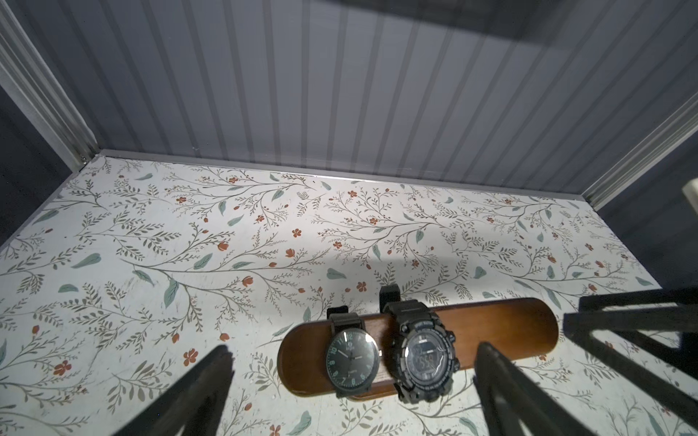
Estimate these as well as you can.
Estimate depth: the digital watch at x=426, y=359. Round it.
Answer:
0.17 m.
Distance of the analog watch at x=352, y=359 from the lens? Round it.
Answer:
0.17 m.
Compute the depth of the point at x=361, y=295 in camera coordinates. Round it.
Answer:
0.37 m.
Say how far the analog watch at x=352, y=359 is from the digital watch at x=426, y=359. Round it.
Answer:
0.05 m.
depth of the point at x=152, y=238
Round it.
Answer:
0.38 m.
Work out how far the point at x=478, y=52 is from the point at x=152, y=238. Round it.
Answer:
0.59 m.
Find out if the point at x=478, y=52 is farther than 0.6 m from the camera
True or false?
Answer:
False.
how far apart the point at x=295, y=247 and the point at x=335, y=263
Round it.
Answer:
0.07 m.
